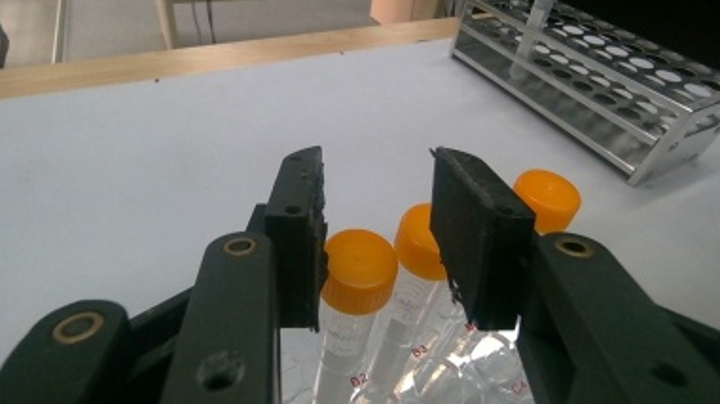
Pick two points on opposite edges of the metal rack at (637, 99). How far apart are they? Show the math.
Physical span ≈ 25.1 cm
Edges: (459, 32), (708, 142)
Span in pixels = √((708 - 459)² + (142 - 32)²) = 272 px
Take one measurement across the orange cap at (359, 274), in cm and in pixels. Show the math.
Physical span ≈ 2.1 cm
Edges: (358, 314), (362, 230)
Span in pixels = √((362 - 358)² + (314 - 230)²) = 84 px
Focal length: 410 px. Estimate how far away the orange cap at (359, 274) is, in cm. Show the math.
Distance = focal length · physical span / span in pixels = 410 · 2.1 / 84 = 10.2 cm
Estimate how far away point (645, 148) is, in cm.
32.5
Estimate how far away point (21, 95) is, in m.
0.385
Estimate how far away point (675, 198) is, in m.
0.329
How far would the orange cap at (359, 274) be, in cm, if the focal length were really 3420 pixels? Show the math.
Distance = focal length · physical span / span in pixels = 3420 · 2.1 / 84 = 85.5 cm
